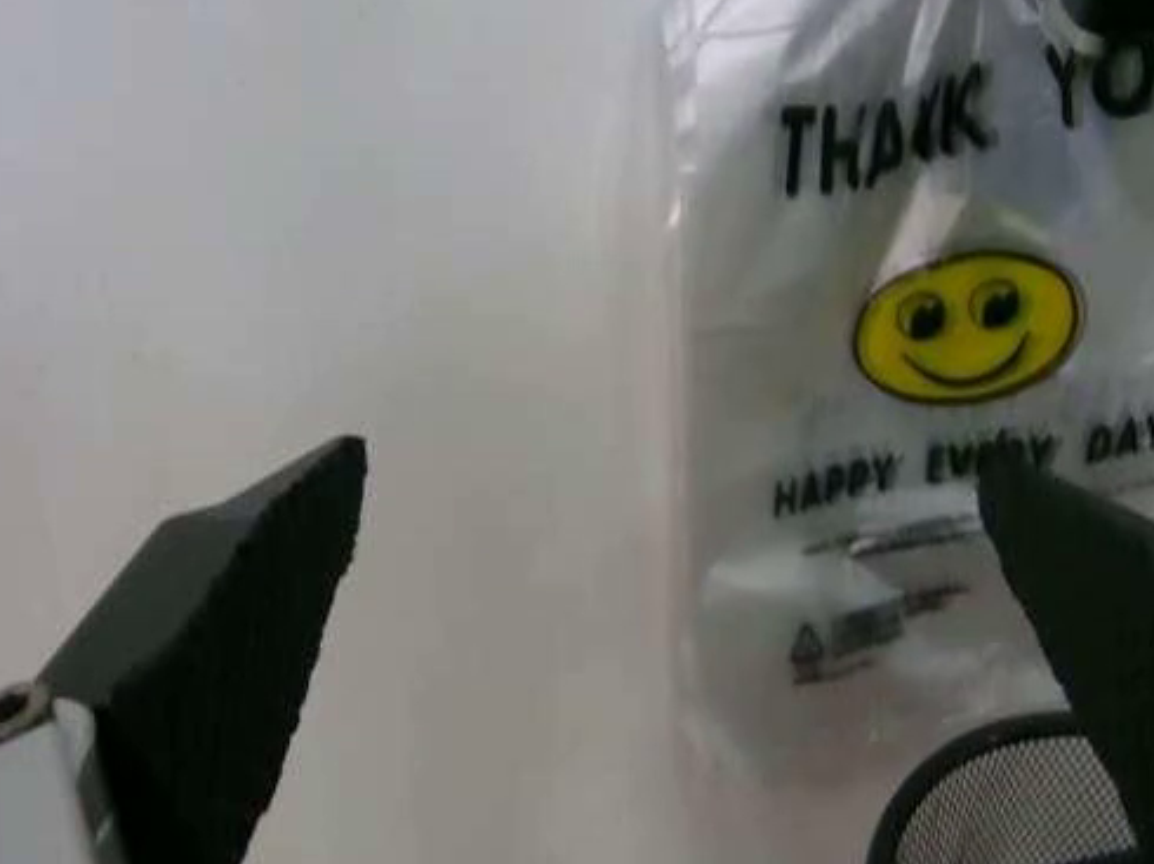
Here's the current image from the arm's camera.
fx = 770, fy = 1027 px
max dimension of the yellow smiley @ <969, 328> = 0.116 metres.
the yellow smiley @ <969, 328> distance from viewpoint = 0.389 metres.
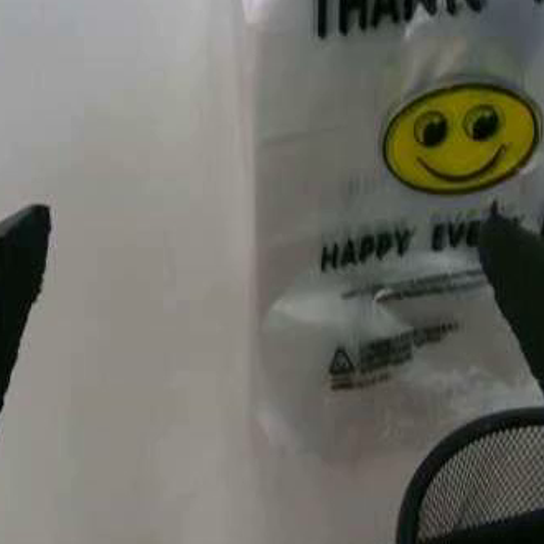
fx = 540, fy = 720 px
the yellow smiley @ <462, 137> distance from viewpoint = 0.385 metres.
